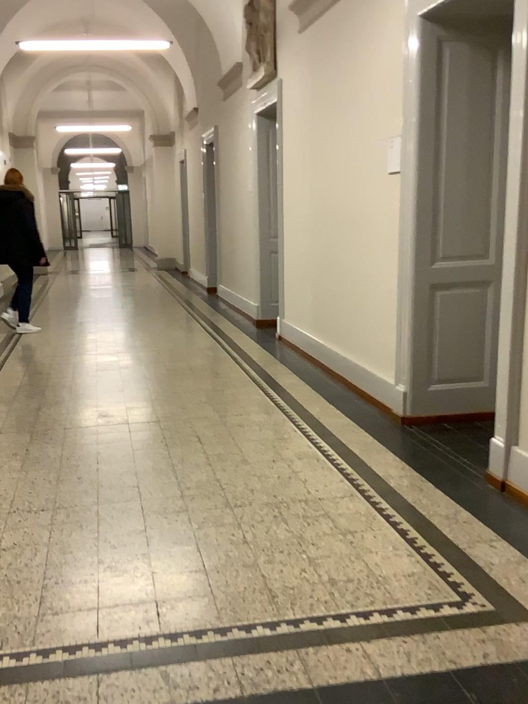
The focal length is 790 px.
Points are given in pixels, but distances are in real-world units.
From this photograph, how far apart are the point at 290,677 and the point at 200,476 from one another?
70.6 inches

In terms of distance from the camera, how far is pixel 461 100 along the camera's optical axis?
4.60m

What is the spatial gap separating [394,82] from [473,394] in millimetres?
1927

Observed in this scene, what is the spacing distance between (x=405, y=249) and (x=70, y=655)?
3116 millimetres

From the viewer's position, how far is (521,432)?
3.67m

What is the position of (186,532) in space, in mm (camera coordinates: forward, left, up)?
(3275, 327, -760)

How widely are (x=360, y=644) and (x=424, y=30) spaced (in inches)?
136

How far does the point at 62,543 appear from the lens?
3.17 metres

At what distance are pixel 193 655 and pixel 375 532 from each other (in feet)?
3.76

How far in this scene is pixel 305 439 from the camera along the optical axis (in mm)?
4579

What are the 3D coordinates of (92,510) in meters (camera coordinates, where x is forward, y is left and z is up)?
(3.53, 0.78, -0.72)

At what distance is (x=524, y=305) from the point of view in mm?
3587

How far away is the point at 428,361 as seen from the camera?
4.83 meters

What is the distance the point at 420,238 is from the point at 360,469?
1466 millimetres

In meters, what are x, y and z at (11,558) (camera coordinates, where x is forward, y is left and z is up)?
(3.03, 1.00, -0.81)

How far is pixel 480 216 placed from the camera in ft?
15.5

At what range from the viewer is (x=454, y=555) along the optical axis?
3039mm

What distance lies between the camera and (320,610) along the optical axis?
2.63 m
